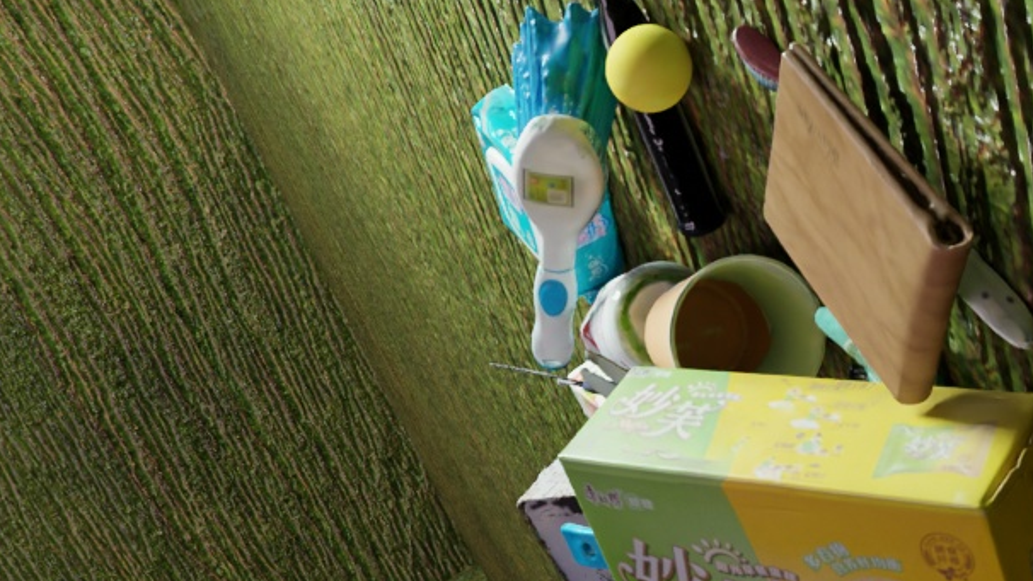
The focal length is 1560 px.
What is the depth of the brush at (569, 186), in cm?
89.5
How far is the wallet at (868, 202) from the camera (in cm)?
60.4
